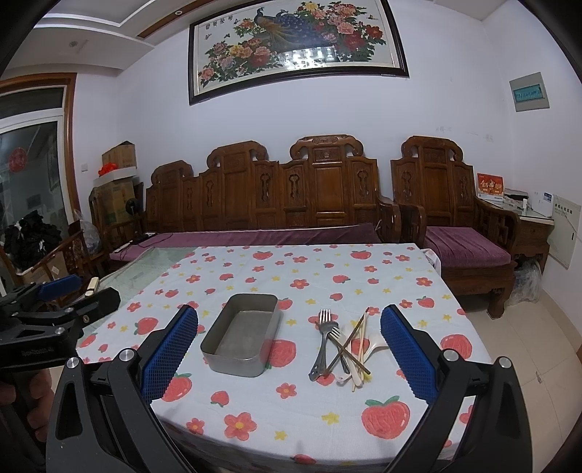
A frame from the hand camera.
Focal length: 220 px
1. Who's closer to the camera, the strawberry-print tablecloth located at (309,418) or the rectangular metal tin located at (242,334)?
strawberry-print tablecloth
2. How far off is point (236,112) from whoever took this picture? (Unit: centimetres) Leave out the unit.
153.0
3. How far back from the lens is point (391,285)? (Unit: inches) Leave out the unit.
23.7
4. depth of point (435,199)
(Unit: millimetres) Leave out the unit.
1333
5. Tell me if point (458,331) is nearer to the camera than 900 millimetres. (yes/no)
yes
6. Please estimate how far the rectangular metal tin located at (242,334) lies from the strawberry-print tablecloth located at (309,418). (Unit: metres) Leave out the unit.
0.255
